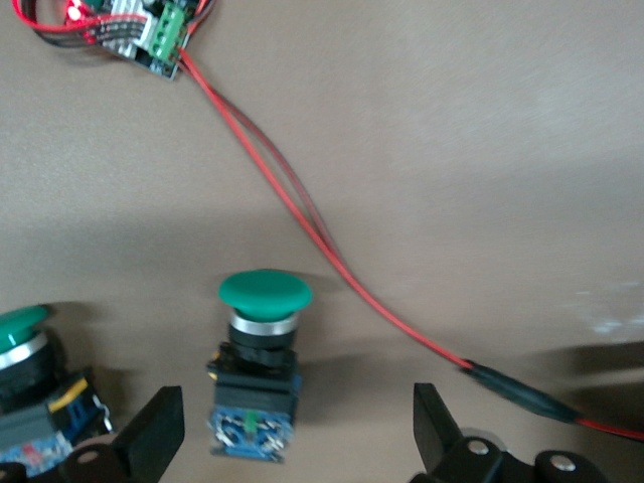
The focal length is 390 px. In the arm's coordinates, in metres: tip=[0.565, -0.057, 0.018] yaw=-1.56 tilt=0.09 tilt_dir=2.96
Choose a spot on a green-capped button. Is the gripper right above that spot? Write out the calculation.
Green-capped button: at (258, 366)
Where the gripper would land: (302, 383)
Gap right in the image ≈ -0.018 m
Gap up in the image ≈ 0.012 m
Image right, in the arm's axes = (cos(yaw), sin(yaw)) = (cos(-1.56), sin(-1.56)) = (0.011, -1.000)
Image up, in the arm's axes = (-sin(yaw), cos(yaw)) = (1.000, 0.011)
Move = gap right × image right + gap up × image up = -0.018 × (0.011, -1.000) + 0.012 × (1.000, 0.011) = (0.012, 0.018) m
Target = tip + move = (0.565, -0.057) + (0.012, 0.018) = (0.577, -0.039) m
Distance to move = √(0.012² + 0.018²) = 0.022 m
Lined up (within 0.02 m)? 0.022 ≥ 0.02, so no
